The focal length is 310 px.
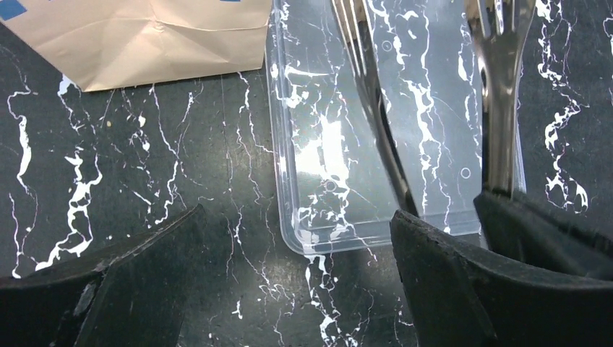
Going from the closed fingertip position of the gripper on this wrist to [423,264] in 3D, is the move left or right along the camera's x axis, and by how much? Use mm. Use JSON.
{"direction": "right", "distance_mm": 45}

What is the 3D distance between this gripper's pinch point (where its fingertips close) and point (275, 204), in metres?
0.135

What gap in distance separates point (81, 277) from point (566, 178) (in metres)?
0.432

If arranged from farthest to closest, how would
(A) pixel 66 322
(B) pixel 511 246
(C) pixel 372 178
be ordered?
(C) pixel 372 178 > (B) pixel 511 246 > (A) pixel 66 322

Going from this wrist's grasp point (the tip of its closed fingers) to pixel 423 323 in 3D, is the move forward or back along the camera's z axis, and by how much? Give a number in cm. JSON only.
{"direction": "back", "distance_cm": 4.0}

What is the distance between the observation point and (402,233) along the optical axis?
0.131m

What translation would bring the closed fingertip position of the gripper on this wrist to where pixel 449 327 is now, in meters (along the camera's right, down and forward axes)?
(0.045, 0.025, -0.059)

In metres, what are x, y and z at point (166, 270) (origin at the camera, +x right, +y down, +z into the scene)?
(-0.047, 0.033, 0.109)

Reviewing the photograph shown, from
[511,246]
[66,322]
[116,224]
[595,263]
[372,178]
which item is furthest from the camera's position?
[372,178]

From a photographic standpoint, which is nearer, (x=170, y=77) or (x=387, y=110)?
(x=170, y=77)

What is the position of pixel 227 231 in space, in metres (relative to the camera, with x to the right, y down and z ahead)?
(-0.065, 0.048, 0.274)

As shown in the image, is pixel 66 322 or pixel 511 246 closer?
pixel 66 322

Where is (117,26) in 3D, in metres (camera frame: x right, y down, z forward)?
(-0.120, -0.098, 0.202)

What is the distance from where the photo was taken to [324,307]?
0.286 m

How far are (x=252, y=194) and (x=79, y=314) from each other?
8.38 inches

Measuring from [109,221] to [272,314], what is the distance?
0.160 metres

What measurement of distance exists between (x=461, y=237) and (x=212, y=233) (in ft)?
0.796

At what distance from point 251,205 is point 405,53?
0.214 metres

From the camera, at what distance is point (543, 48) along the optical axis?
33.9 centimetres

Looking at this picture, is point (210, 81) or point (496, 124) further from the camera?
point (210, 81)

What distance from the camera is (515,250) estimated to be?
14.0 centimetres

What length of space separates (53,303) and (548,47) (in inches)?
18.02

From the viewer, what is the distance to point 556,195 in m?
0.333

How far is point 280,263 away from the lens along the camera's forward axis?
0.921 ft

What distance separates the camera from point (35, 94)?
9.97 inches

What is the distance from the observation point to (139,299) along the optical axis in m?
0.091

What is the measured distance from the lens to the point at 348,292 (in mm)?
290
